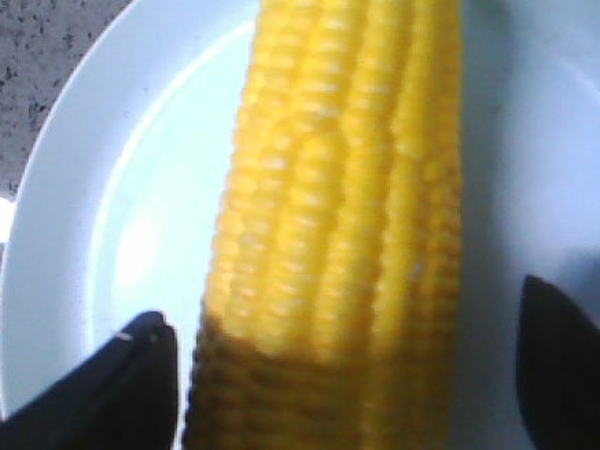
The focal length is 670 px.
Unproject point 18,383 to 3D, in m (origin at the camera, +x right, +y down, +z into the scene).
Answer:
(-0.075, 0.042, 0.190)

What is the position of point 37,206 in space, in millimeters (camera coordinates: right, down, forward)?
(-72, -5, 192)

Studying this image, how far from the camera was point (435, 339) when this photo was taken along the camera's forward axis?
0.362ft

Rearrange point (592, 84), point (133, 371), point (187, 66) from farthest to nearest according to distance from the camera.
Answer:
point (187, 66) → point (592, 84) → point (133, 371)

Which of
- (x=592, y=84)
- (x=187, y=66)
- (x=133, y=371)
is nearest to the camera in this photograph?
(x=133, y=371)

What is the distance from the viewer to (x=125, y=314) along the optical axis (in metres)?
0.192

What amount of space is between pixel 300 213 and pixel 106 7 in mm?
134

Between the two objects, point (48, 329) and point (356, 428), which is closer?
point (356, 428)

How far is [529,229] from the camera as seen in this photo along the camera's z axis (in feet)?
0.452

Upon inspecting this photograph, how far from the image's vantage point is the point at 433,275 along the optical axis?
0.359 ft

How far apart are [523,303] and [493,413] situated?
2.5cm

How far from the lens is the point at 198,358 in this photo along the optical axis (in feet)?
0.383

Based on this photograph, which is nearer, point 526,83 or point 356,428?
point 356,428

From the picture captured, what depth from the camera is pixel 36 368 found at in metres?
0.191

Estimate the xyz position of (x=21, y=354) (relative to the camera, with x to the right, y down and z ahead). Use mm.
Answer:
(-75, 34, 191)

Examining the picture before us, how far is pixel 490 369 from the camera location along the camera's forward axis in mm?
142

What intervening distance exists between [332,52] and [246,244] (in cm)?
3.5

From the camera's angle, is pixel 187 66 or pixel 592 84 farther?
pixel 187 66

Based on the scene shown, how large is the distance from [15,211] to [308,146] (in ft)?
0.375

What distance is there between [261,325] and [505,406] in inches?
2.41

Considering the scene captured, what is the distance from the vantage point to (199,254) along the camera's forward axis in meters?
0.181

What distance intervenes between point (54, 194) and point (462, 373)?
0.119 meters

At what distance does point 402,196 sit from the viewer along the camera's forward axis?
0.107m
